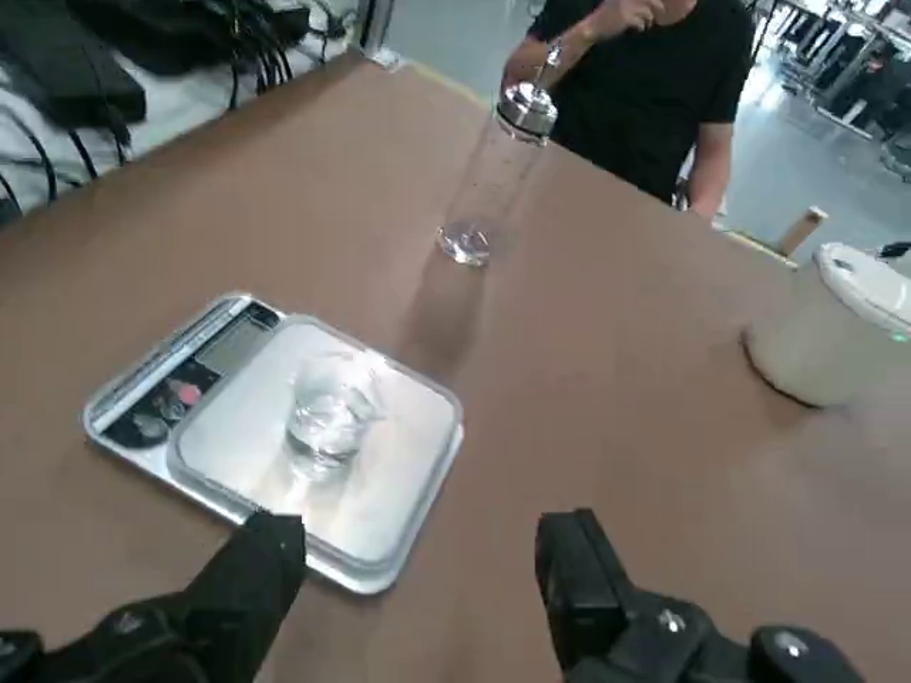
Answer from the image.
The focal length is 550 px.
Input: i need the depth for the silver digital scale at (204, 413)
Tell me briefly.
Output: About 32.8 cm from the camera.
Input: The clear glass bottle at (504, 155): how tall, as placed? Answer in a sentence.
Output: It stands 17.1 cm high.
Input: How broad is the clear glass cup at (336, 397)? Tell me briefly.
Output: roughly 6.0 cm
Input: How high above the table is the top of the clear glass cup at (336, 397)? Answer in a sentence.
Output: Its top is 4.0 cm up.
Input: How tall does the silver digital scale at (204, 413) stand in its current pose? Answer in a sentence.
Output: I'd say 3.4 cm.
